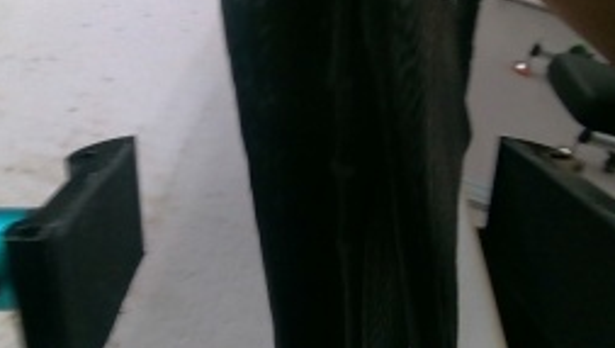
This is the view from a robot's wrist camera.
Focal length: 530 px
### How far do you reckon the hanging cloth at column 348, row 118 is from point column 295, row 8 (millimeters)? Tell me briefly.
approx 15 mm

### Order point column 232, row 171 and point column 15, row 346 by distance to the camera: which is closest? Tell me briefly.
Point column 15, row 346, it seems.

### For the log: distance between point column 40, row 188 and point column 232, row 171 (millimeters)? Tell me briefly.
Somewhere around 83 mm.

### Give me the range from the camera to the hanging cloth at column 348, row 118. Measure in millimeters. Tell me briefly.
It's about 67 mm away.

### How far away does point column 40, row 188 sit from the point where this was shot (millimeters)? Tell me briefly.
Point column 40, row 188 sits about 204 mm away.

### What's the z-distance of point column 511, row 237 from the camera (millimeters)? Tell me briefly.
Around 103 mm.

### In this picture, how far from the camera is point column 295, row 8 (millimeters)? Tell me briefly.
Around 62 mm.

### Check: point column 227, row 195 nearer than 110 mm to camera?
No

